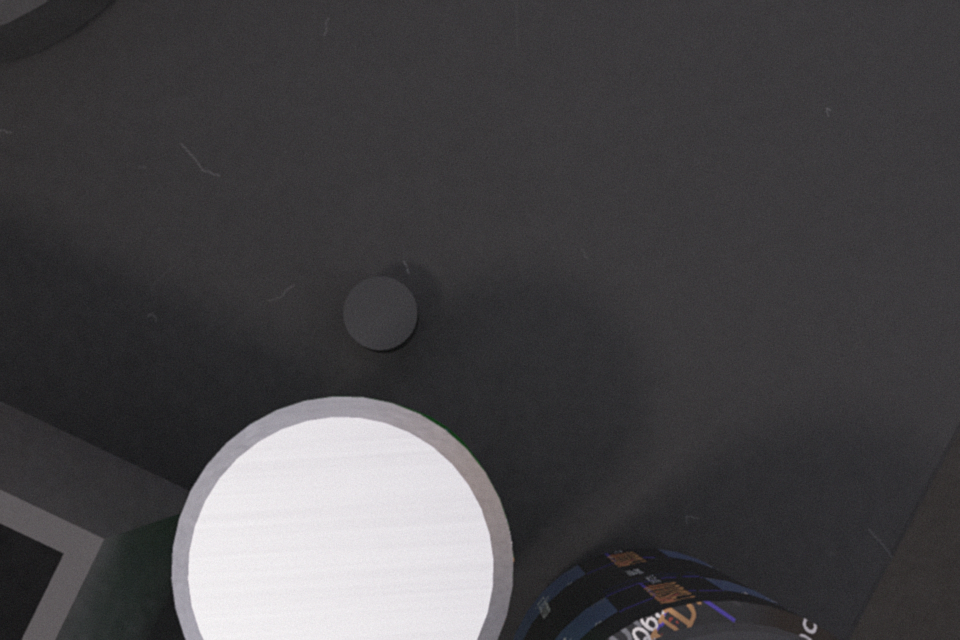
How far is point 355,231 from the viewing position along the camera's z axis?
38.9 centimetres

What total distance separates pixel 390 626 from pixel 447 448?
35mm

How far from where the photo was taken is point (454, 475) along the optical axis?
0.26 metres

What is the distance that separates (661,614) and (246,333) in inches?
6.53

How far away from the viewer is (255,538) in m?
0.26

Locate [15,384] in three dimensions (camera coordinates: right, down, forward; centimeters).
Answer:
(-13.0, 1.8, 38.4)

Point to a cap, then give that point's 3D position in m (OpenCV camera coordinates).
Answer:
(381, 314), at (-0.026, -0.001, 0.368)

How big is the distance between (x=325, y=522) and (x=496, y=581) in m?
0.04

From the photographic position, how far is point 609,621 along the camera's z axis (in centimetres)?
28.0

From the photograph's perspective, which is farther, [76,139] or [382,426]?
[76,139]

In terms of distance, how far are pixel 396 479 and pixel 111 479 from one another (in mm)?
107

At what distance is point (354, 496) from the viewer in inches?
10.32

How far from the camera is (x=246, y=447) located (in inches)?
10.36

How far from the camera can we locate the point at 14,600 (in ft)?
1.23

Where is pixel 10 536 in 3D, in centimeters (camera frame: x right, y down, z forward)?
(-12.9, 6.0, 37.7)

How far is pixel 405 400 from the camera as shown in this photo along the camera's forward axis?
385 mm

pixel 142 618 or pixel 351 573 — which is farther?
pixel 142 618

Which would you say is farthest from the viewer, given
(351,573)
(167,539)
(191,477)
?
(191,477)
